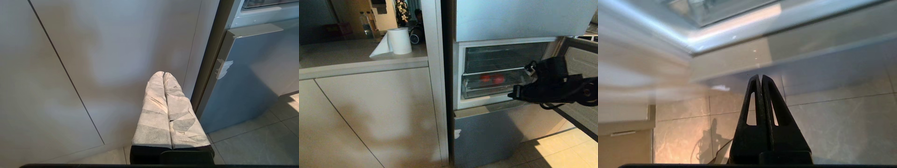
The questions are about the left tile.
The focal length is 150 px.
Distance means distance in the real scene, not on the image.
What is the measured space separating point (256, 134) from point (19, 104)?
1402 millimetres

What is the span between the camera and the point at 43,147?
0.759 meters

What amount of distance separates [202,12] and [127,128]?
0.683m

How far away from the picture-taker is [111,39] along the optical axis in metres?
0.464

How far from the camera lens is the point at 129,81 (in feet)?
2.006

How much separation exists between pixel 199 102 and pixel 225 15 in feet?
1.504

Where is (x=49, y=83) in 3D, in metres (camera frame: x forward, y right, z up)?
(0.503, -0.328, 0.008)

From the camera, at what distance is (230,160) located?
0.983m

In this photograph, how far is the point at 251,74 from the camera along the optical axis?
2.292 feet

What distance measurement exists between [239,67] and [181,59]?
9.78 inches

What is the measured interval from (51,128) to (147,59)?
0.523 metres

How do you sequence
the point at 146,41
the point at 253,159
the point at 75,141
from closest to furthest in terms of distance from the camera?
1. the point at 146,41
2. the point at 75,141
3. the point at 253,159

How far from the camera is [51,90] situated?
0.526 meters

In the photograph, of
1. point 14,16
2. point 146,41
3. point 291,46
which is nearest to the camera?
point 14,16

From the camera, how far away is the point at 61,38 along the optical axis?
415 mm

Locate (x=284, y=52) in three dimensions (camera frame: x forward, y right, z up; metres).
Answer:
(0.656, 0.586, 0.143)

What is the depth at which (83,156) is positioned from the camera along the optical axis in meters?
0.949

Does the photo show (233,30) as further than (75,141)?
No

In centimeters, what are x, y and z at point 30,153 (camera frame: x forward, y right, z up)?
(77.1, -59.8, -34.5)

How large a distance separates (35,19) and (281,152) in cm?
147.6

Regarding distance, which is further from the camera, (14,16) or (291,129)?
(291,129)

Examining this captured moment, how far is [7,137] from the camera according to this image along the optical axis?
0.626 m

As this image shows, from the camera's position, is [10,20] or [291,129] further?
[291,129]
